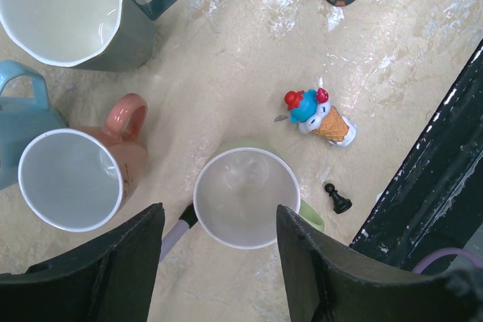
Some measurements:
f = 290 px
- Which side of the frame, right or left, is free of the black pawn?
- Left
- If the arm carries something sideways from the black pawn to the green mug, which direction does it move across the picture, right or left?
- Left
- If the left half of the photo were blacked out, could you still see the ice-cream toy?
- Yes
